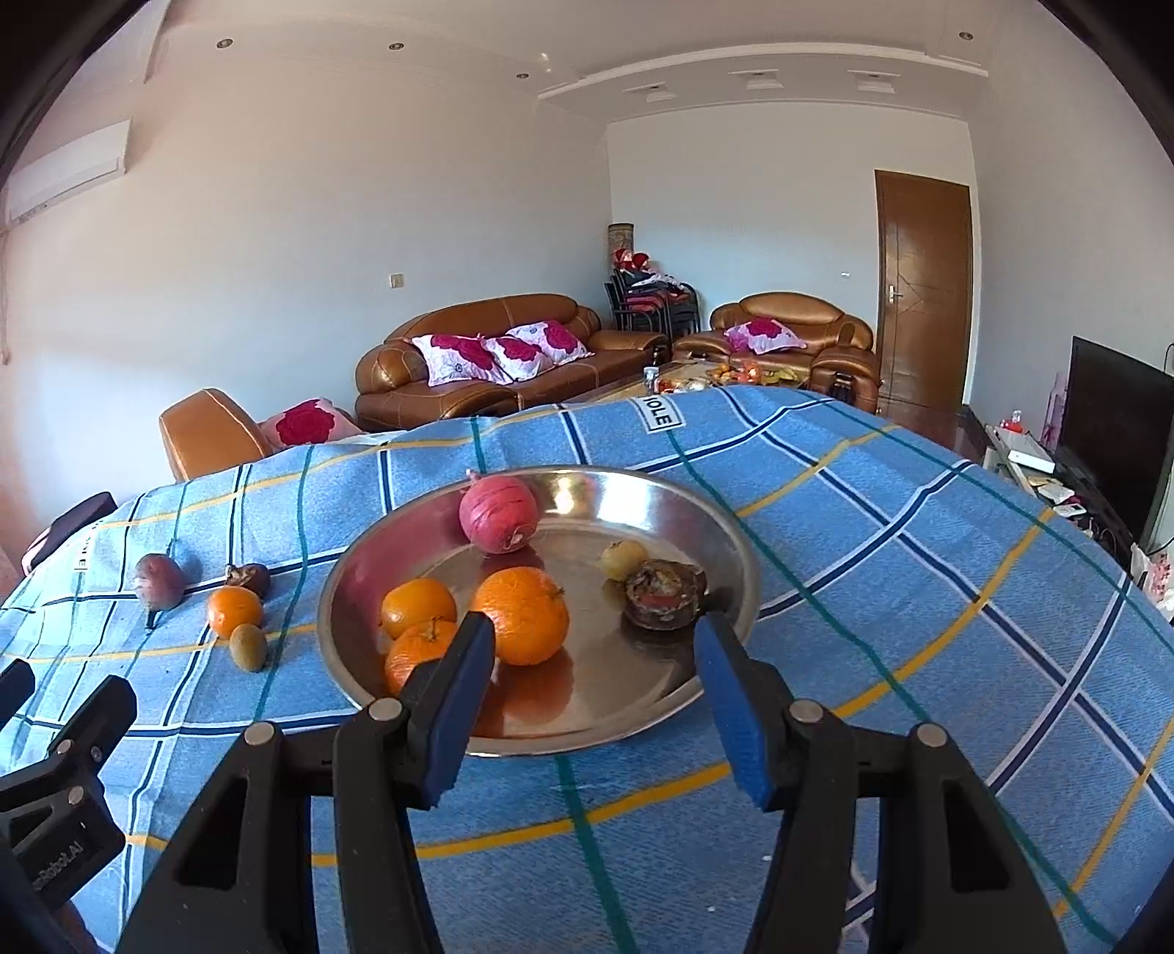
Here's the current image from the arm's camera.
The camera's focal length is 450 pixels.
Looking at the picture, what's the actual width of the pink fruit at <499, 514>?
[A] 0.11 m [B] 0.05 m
B
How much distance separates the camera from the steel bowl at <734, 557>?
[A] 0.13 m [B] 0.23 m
B
